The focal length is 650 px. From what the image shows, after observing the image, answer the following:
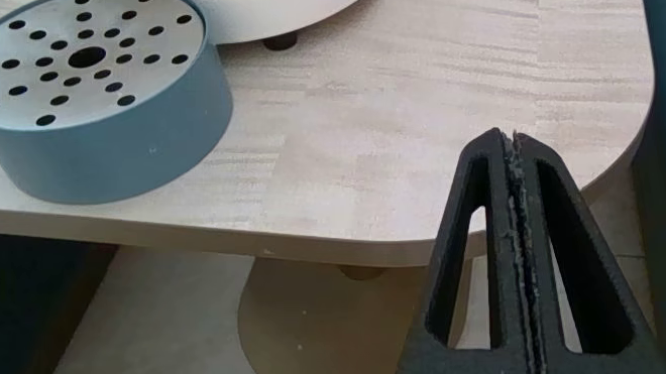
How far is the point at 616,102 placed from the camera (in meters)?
0.325

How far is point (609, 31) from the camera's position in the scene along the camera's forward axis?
36.4 cm

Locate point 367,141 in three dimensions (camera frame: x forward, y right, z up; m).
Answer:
(0.336, 0.019, 0.023)

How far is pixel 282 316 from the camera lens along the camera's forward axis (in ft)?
3.566

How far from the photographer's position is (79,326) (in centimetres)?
112.2

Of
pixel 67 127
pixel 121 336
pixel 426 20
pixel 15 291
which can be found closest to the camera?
pixel 67 127

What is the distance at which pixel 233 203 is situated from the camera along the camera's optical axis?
12.68 inches

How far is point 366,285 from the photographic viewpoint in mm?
1099

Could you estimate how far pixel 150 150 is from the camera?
0.321 metres

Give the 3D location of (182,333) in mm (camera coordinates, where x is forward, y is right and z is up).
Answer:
(1093, -235, -234)

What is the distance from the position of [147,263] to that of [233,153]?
916 millimetres

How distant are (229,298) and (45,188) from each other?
821 mm

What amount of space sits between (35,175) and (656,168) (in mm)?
725

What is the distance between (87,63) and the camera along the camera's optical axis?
34.1 centimetres

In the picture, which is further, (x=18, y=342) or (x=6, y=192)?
(x=18, y=342)

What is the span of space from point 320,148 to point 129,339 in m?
0.865

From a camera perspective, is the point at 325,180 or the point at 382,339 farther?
the point at 382,339

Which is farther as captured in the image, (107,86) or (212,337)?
(212,337)

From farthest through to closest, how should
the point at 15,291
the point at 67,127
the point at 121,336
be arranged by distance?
the point at 121,336, the point at 15,291, the point at 67,127

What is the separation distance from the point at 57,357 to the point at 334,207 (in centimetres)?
89.3

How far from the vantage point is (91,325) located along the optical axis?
1.134 m

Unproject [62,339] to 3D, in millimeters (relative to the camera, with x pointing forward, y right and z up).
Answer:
(1073, -406, -233)

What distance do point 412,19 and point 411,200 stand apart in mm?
150
